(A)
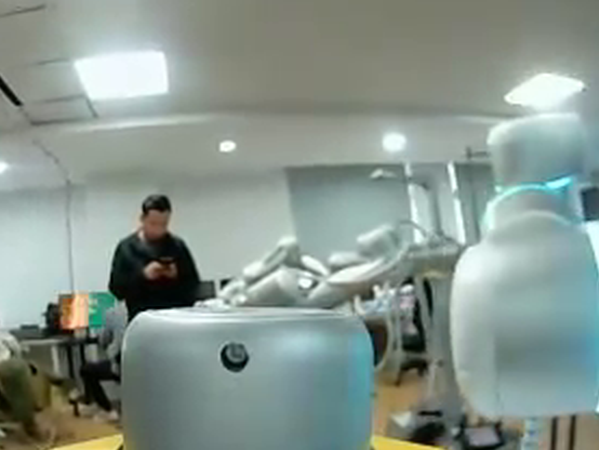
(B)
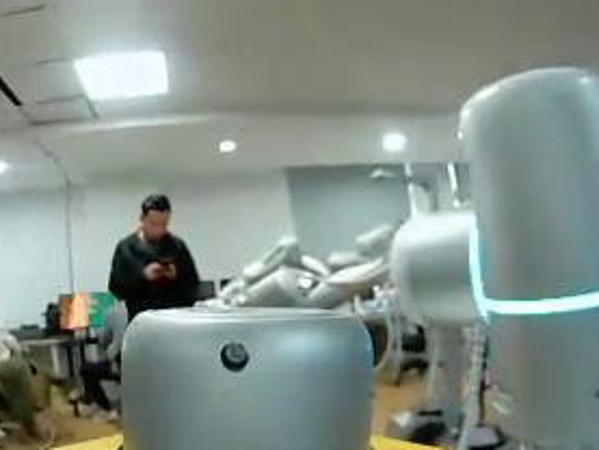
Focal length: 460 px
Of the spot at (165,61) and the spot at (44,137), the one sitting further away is the spot at (44,137).
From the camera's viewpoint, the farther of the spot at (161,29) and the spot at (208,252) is the spot at (208,252).
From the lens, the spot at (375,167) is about 5.26m away.
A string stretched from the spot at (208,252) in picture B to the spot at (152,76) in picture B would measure 2.15m.
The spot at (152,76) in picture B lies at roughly 2.98m from the camera.
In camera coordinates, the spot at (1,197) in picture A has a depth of 4.21m.
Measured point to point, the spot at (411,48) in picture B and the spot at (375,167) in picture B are 2.30m apart.
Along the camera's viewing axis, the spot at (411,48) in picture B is 3.04m out.
